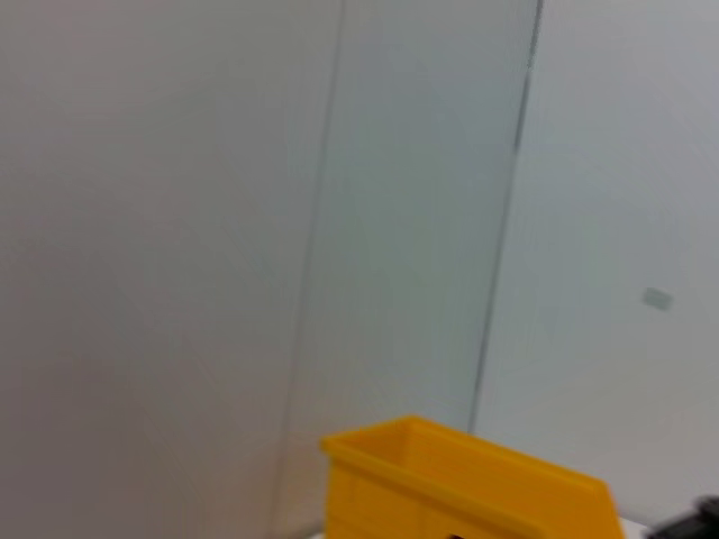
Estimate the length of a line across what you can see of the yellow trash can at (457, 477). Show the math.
True size ≈ 21.2 cm
Edges: (328, 477), (593, 477)
Size in pixels = 593 − 328 = 265 px
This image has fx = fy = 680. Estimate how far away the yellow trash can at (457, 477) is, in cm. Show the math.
Distance = focal length × true size / size in pixels = 680 × 21.2 / 265 = 54.4 cm
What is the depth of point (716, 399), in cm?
78.3
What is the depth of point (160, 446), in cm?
47.9
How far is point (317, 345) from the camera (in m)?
0.612
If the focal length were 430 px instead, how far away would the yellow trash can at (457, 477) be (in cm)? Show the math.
Distance = focal length × true size / size in pixels = 430 × 21.2 / 265 = 34.4 cm
